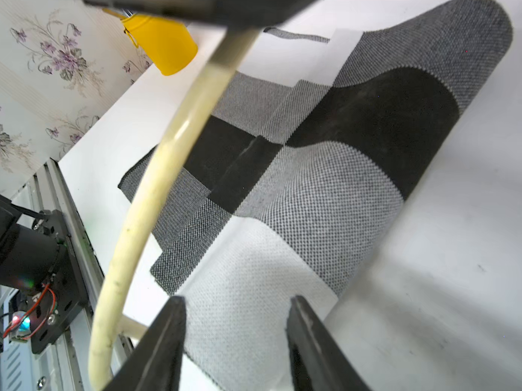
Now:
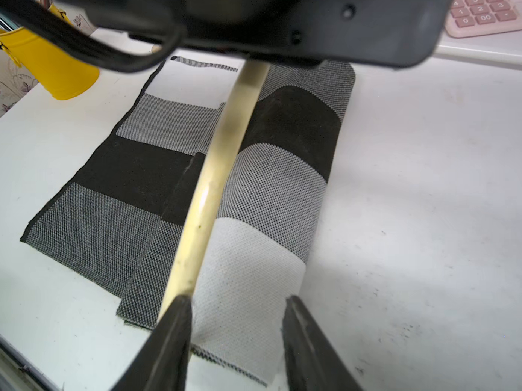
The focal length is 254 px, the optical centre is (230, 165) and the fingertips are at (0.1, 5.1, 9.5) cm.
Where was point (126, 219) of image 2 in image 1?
[187, 188]
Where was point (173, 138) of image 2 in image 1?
[244, 116]
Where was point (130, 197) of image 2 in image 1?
[195, 169]
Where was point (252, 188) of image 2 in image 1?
[291, 190]
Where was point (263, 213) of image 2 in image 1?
[295, 220]
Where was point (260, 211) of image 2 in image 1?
[291, 218]
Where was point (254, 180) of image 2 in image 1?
[297, 181]
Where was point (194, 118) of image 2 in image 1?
[269, 97]
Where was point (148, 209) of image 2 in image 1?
[205, 184]
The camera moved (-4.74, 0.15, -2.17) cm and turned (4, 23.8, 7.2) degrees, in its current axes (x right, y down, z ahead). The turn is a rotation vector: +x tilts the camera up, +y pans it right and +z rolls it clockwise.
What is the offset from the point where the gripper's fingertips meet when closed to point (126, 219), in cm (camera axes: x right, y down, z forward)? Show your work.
Match in image 1: (187, 188)
Lens distortion: small
Corrected for the turn = (187, 188) rotated by (-4, -23.8, -7.2) degrees = (67, 226)
Disparity in x = 67 - 126 = -59 px
Pixels from centre = 67 - 230 = -163 px
Depth = (focal length * move right - pixels from centre * move ahead) / disparity = (254 * (-4.74) - (-163) * (-2.17)) / (-59) = (-1203.96 - 353.71) / (-59) = -1557.67 / (-59) = 26.4 cm
Right of the camera ≈ -10.8 cm
Down from the camera ≈ 5.2 cm
From the fingertips = (right, down, depth) - fingertips = (-10.8, 5.2, 26.4) - (0.1, 5.1, 9.5) = (-10.9, 0.1, 16.9) cm
Would closing now pinch that exact spot? no
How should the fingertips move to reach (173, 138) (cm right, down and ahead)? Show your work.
Match in image 1: (244, 116)
Lens distortion: small
Corrected for the turn = (244, 116) rotated by (-4, -23.8, -7.2) degrees = (129, 137)
Disparity in x = 129 - 173 = -44 px
Pixels from centre = 129 - 230 = -101 px
Depth = (focal length * move right - pixels from centre * move ahead) / disparity = (254 * (-4.74) - (-101) * (-2.17)) / (-44) = (-1203.96 - 219.17) / (-44) = -1423.13 / (-44) = 32.3 cm
Right of the camera = (x - centre x) * depth / focal length = (173 - 230) * 32.3 / 254 = -7.2 cm
Down from the camera = (y - centre y) * depth / focal length = (138 - 165) * 32.3 / 254 = -3.4 cm
From the fingertips = (right, down, depth) - fingertips = (-7.2, -3.4, 32.3) - (0.1, 5.1, 9.5) = (-7.3, -8.5, 22.8) cm
Would closing now pinch that exact spot? no
